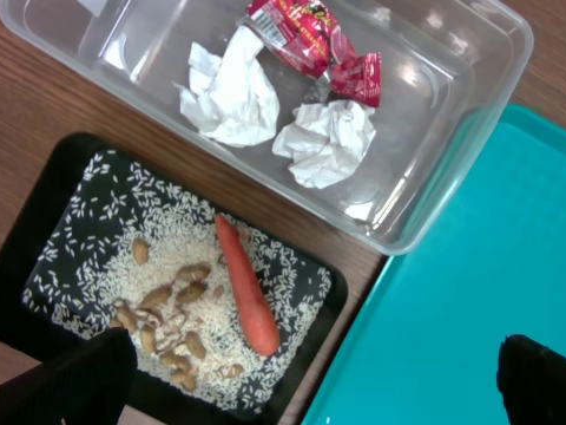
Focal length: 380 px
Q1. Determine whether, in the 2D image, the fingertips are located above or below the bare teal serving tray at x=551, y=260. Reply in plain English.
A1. The fingertips appear below the bare teal serving tray at x=551, y=260 in the 2D image.

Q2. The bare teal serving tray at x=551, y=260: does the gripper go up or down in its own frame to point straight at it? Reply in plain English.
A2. Go down.

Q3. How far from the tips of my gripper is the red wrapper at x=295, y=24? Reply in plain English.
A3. My estimate: 293 millimetres.

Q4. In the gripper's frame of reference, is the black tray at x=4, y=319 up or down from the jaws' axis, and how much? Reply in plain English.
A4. The up/down move of the end effector in its own frame that lines it up with the black tray at x=4, y=319 is 165 millimetres down.

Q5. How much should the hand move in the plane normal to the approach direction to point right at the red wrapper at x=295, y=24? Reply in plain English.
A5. The gripper should go 20 millimetres to the left and 74 millimetres up.

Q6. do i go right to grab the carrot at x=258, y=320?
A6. no

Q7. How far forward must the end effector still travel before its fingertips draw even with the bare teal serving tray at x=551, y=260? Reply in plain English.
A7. That'd be 241 millimetres.

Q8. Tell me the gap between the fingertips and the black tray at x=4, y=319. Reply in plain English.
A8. 382 millimetres in a straight line.

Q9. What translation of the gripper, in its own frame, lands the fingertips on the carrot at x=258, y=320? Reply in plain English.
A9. In the gripper's frame, the offset from the fingertips to the carrot at x=258, y=320 is 51 millimetres to the left, 154 millimetres down and 184 millimetres forward.

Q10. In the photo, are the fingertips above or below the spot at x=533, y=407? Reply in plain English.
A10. The fingertips appear above the spot at x=533, y=407 in the photo.

